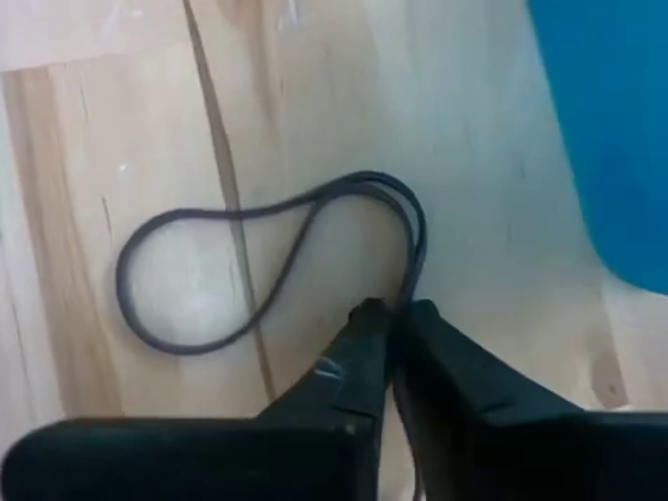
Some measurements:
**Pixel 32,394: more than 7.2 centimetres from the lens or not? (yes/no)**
Yes

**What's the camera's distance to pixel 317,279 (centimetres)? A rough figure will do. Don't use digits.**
Ten centimetres

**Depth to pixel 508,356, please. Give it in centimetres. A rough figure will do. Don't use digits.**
Eleven centimetres

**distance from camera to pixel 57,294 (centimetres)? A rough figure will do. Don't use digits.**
Ten centimetres

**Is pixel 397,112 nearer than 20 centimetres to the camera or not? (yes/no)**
Yes

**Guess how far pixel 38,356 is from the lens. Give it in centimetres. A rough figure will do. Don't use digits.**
Ten centimetres

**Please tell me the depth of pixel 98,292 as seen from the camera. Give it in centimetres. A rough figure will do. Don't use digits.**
Ten centimetres

